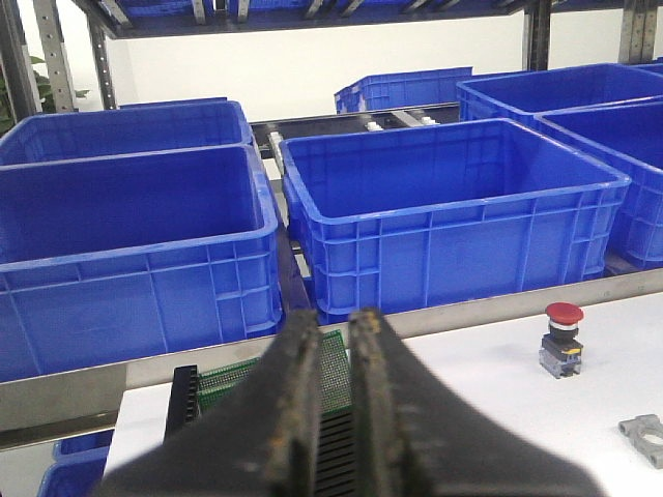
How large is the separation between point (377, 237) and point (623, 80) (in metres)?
0.968

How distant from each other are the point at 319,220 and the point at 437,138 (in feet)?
1.323

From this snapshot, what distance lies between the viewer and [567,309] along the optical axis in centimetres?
56.2

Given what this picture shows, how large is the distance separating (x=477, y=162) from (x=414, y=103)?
1037 millimetres

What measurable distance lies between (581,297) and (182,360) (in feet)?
1.768

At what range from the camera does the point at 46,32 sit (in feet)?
4.706

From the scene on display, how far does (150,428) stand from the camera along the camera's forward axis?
21.08 inches

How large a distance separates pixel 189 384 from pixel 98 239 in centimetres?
47.5

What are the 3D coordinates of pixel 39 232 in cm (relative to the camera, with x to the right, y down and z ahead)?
(-46.2, 1.1, 81.0)

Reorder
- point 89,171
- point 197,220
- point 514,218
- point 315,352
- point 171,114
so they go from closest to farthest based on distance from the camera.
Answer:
point 315,352 < point 514,218 < point 89,171 < point 197,220 < point 171,114

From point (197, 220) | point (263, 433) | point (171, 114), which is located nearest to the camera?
point (263, 433)

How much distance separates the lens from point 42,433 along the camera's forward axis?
615mm

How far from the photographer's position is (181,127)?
109.8 centimetres

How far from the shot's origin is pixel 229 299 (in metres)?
0.596

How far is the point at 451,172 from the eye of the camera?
3.056 feet

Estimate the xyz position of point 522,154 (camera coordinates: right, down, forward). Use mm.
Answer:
(328, -122, 879)

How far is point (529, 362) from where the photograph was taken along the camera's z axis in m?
0.597

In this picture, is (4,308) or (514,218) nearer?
(4,308)

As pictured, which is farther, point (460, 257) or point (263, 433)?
point (460, 257)

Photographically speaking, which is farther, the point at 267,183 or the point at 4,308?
the point at 267,183

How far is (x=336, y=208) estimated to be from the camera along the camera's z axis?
2.970 ft

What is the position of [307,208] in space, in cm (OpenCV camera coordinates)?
(-3.1, -2.0, 61.4)

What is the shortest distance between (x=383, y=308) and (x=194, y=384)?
11.10 inches
